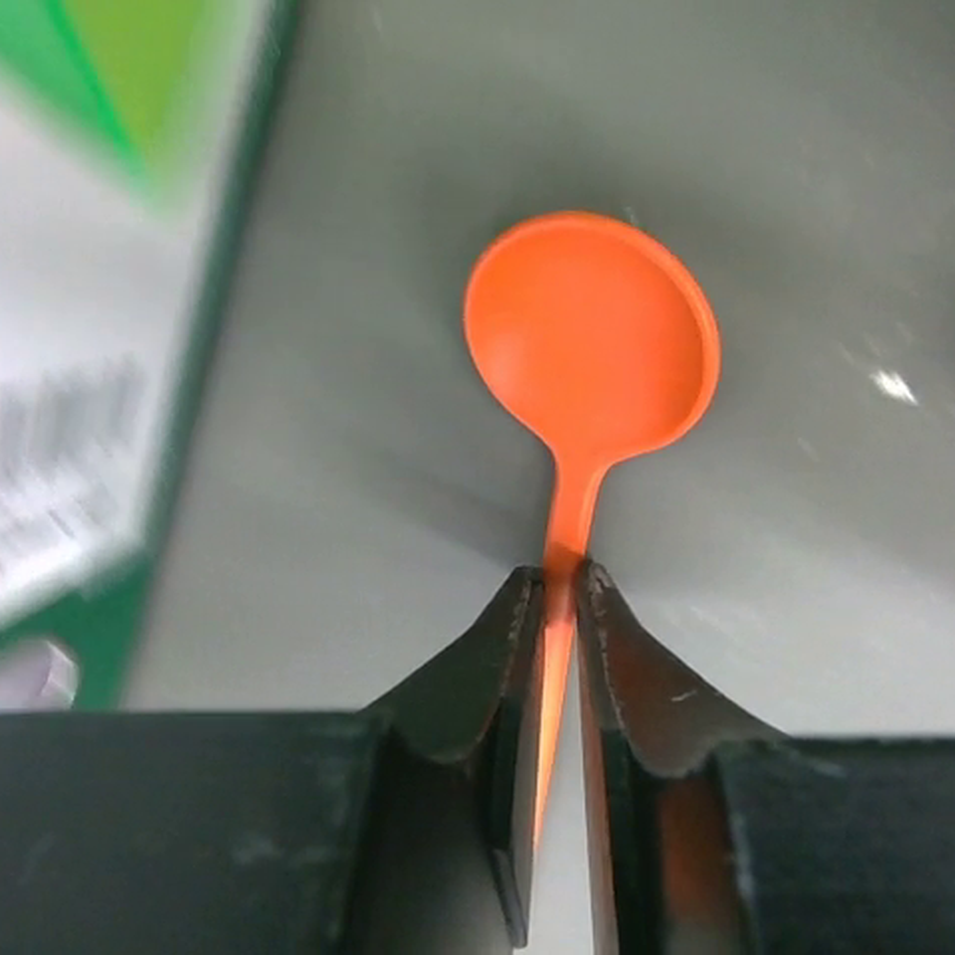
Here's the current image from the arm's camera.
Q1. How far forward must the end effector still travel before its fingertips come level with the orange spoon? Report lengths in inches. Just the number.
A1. 0.5

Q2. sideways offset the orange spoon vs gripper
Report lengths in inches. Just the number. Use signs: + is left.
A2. -0.2

